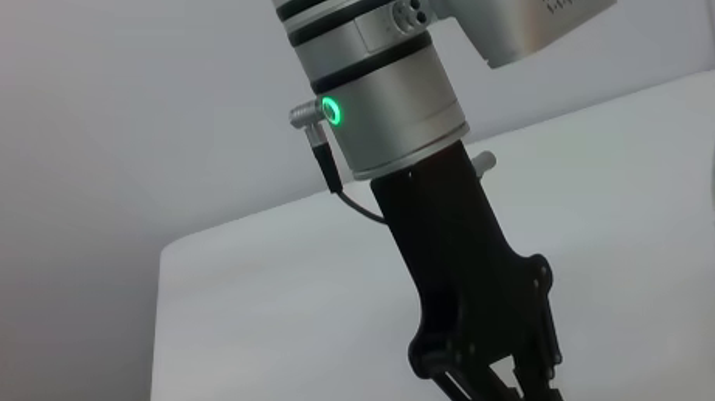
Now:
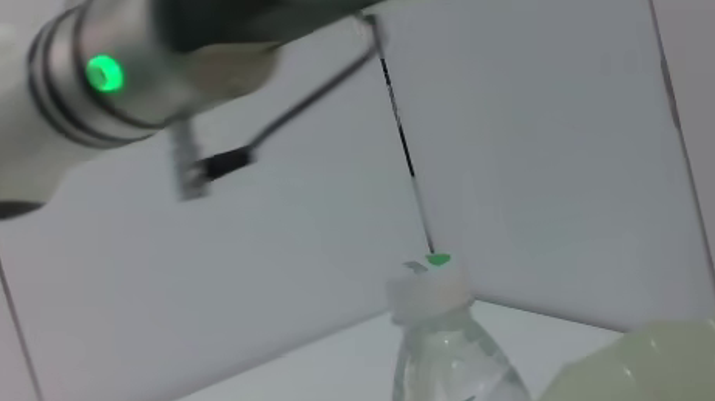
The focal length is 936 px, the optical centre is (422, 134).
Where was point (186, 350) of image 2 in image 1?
[469, 103]
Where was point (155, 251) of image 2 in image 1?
hidden
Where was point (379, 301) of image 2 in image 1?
[652, 72]
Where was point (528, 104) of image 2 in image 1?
out of view
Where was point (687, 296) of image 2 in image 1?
out of view
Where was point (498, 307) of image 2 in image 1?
out of view
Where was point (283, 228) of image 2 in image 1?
out of view
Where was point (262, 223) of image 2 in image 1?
out of view
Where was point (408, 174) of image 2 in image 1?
out of view
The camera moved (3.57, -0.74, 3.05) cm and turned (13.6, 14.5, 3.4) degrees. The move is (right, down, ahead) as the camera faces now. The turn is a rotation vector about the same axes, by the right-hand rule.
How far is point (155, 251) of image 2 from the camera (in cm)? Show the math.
Match in image 1: hidden, so can't triangulate
Estimated depth ≈ 88.7 cm
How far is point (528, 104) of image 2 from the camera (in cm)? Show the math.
Match in image 1: out of view, so can't triangulate
Estimated depth ≈ 78.6 cm
